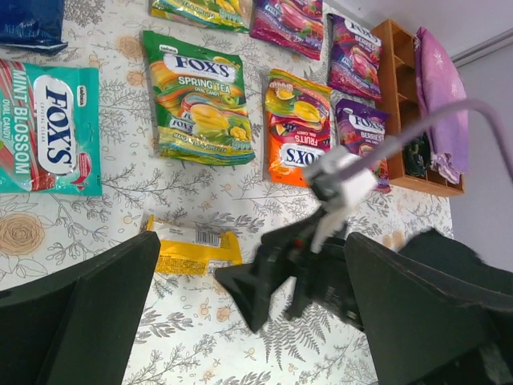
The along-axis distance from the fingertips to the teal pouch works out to 17.4 centimetres.
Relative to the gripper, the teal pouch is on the left.
